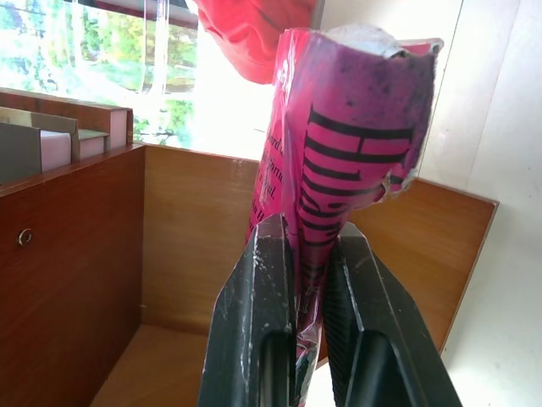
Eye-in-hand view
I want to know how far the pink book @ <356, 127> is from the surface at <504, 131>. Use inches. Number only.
8.3
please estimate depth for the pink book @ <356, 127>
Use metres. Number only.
0.055
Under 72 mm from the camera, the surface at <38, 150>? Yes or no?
No.
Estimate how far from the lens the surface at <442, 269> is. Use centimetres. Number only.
24.5
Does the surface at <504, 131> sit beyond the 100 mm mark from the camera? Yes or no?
Yes.
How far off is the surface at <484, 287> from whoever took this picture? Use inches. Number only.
9.1
